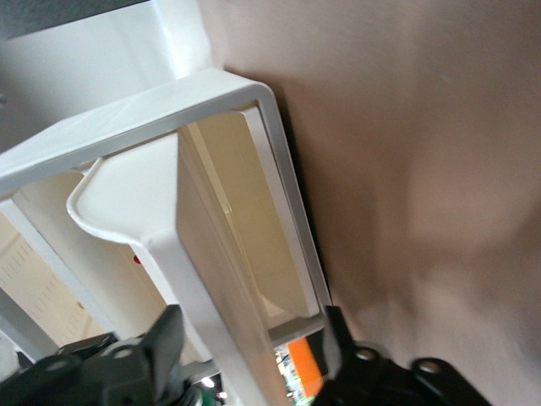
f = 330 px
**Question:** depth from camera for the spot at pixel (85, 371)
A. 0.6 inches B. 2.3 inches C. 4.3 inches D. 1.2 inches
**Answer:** C. 4.3 inches

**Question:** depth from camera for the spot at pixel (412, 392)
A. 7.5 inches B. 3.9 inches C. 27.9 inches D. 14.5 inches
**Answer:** B. 3.9 inches

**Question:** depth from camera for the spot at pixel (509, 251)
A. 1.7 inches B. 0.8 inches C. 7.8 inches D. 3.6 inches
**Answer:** D. 3.6 inches

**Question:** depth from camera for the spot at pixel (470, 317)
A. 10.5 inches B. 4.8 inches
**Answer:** B. 4.8 inches

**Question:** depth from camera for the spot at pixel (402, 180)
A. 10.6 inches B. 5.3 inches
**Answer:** B. 5.3 inches

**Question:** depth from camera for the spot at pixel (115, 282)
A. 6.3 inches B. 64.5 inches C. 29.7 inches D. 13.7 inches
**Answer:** D. 13.7 inches

